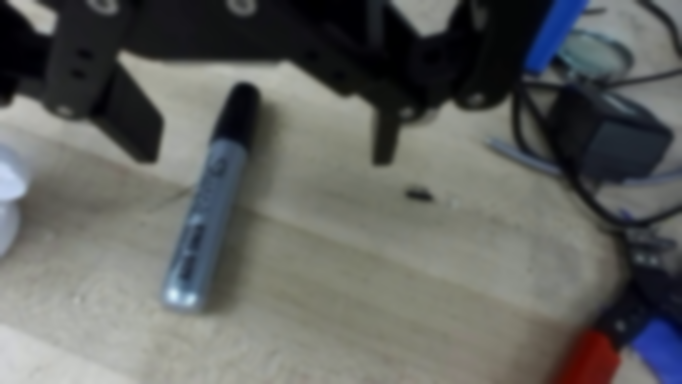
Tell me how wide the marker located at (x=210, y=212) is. About 0.018 m.
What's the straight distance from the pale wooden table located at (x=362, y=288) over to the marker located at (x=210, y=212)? About 0.083 m.
